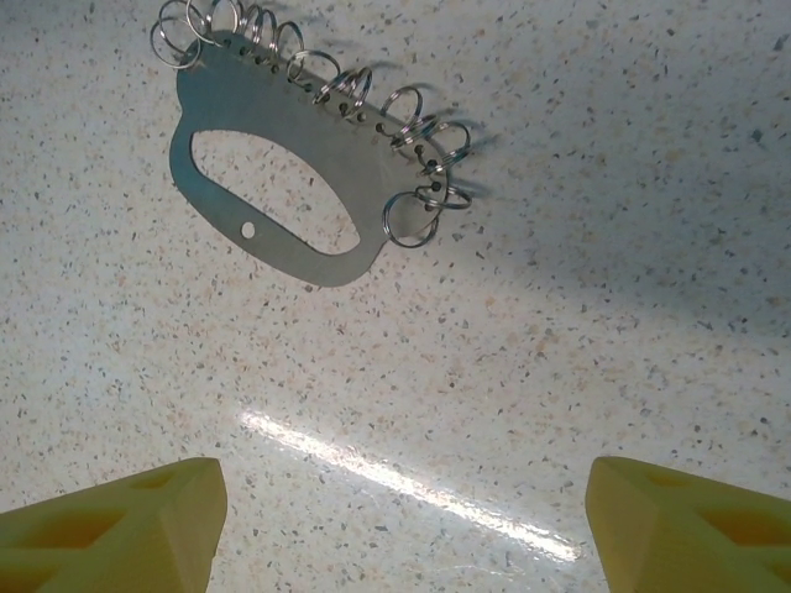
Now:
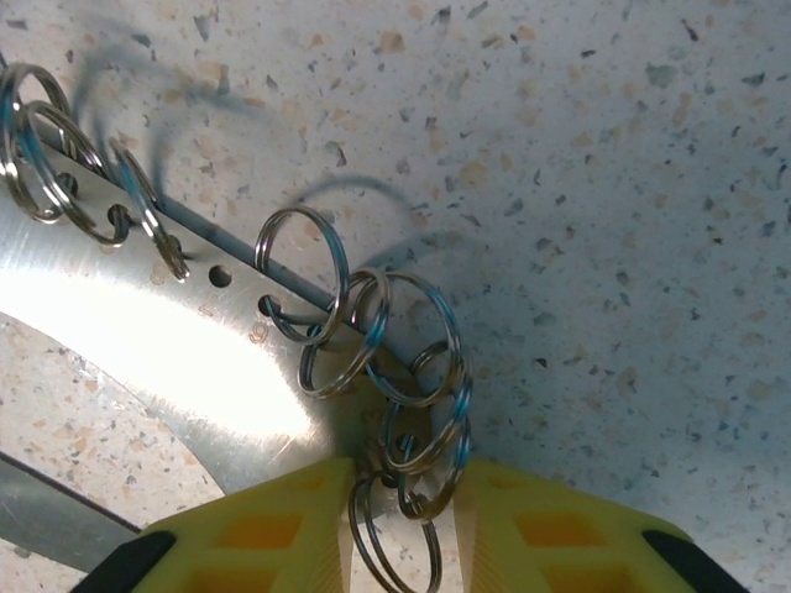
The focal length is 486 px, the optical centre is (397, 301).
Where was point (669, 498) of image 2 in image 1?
[636, 222]
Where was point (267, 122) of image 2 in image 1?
[431, 70]
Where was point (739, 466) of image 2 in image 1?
[672, 199]
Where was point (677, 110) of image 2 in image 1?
[603, 35]
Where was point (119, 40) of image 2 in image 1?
[376, 50]
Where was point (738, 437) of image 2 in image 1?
[667, 183]
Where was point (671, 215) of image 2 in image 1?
[609, 78]
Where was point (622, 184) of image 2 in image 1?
[583, 69]
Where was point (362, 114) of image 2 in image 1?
[469, 60]
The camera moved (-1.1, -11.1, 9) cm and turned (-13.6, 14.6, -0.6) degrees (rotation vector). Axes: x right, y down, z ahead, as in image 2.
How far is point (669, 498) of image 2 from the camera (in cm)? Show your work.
Same point in image 1: (636, 222)
Lens distortion: small
Without the rotation = (636, 222) rotated by (13.6, -14.6, 0.6) degrees = (508, 111)
Disparity in y = 111 - 498 = -387 px
Pixels from centre = 111 - 301 = -190 px
Depth = (focal length * move down - pixels from centre * move ahead) / disparity = (486 * (-11.1) - (-190) * 9) / (-387) = (-5394.6 - (-1710)) / (-387) = -3684.6 / (-387) = 9.5 cm
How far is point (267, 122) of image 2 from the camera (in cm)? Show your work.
Same point in image 1: (431, 70)
Lens distortion: small
Without the rotation = (431, 70) rotated by (13.6, -14.6, 0.6) degrees = (304, -99)
Disparity in y = -99 - 122 = -221 px
Pixels from centre = -99 - 301 = -400 px
Depth = (focal length * move down - pixels from centre * move ahead) / disparity = (486 * (-11.1) - (-400) * 9) / (-221) = (-5394.6 - (-3600)) / (-221) = -1794.6 / (-221) = 8.1 cm
